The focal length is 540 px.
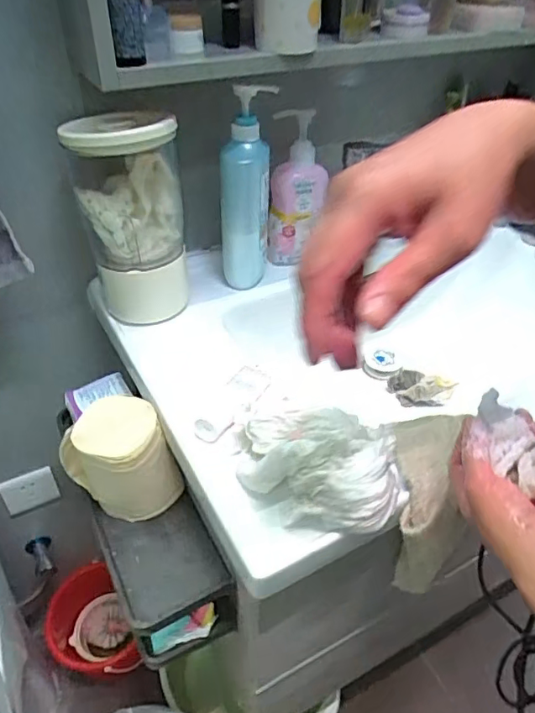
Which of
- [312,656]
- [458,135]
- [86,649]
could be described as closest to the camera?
[458,135]

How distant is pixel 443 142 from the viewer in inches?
10.33

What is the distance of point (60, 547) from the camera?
1.024 m

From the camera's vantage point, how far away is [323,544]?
0.469 metres

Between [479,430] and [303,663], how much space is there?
457 millimetres

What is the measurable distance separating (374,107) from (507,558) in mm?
674

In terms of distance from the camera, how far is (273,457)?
18.68 inches

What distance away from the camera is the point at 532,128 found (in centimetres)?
27.1

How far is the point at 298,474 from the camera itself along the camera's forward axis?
464mm

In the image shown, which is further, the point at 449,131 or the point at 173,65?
the point at 173,65

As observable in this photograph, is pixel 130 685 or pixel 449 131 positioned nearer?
pixel 449 131

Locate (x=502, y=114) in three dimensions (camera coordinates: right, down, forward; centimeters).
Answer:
(12.0, -12.3, 27.3)

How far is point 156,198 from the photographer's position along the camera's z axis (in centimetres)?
64.6

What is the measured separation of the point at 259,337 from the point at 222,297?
7.9cm

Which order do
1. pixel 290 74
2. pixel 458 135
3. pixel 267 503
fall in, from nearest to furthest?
1. pixel 458 135
2. pixel 267 503
3. pixel 290 74

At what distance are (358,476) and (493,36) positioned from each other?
622 mm

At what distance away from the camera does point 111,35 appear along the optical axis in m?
0.501

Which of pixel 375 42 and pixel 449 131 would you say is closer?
pixel 449 131

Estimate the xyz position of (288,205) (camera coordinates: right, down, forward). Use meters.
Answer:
(0.030, -0.214, 0.761)

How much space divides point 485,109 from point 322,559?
0.376 metres

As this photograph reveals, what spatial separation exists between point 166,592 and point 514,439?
38.0 centimetres

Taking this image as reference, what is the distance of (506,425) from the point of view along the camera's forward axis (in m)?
0.419

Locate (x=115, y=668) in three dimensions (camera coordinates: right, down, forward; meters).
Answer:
(-0.283, 0.581, 1.000)
